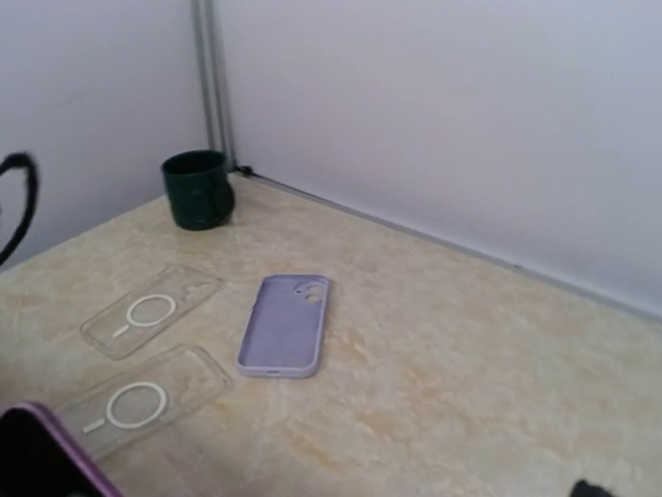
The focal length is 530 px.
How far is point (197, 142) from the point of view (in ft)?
2.93

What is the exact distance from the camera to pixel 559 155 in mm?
535

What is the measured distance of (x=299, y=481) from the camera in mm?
372

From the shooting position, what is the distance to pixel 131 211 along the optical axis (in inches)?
30.30

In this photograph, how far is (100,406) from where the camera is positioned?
440 millimetres

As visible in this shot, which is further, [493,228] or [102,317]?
[493,228]

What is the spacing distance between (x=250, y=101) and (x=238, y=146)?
98mm

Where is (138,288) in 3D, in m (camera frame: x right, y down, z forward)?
(-0.219, 0.046, 0.596)

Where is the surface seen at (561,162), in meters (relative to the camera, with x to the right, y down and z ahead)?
(0.253, -0.094, 0.536)

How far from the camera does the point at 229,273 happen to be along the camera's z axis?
61.5cm

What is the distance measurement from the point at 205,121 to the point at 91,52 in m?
0.25

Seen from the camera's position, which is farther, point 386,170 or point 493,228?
point 386,170

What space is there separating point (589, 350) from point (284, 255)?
0.36 m

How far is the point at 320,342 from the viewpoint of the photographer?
1.620ft

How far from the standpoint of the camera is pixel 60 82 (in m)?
0.67

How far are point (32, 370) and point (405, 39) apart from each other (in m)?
0.55

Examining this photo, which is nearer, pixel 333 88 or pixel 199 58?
pixel 333 88

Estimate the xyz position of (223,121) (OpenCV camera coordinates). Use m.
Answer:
(-0.176, -0.220, 0.891)

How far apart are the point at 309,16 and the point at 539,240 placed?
415mm

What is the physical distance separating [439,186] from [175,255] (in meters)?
0.35

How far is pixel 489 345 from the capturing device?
1.600 feet

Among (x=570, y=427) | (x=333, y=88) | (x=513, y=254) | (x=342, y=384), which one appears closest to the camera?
(x=570, y=427)

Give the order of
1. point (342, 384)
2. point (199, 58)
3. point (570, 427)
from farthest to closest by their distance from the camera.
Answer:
point (199, 58), point (342, 384), point (570, 427)
